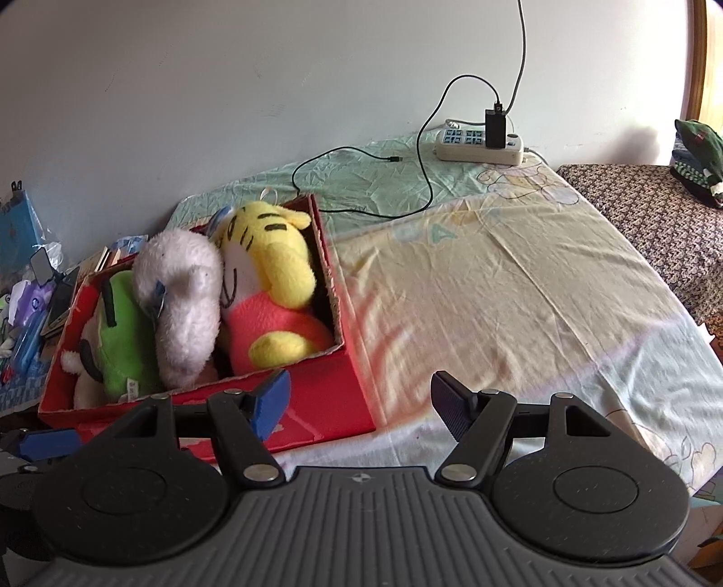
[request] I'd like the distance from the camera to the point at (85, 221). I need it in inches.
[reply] 25.0
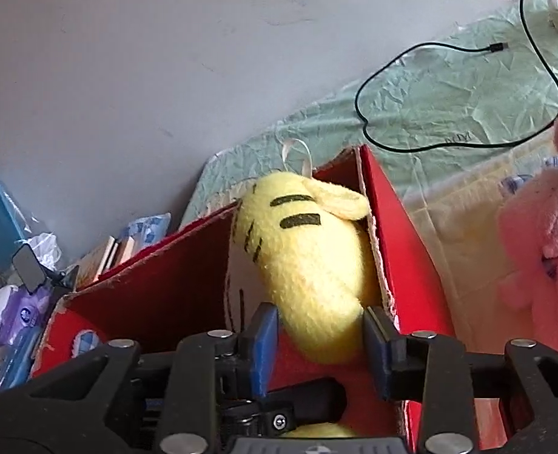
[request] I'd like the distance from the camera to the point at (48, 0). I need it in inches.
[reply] 23.3
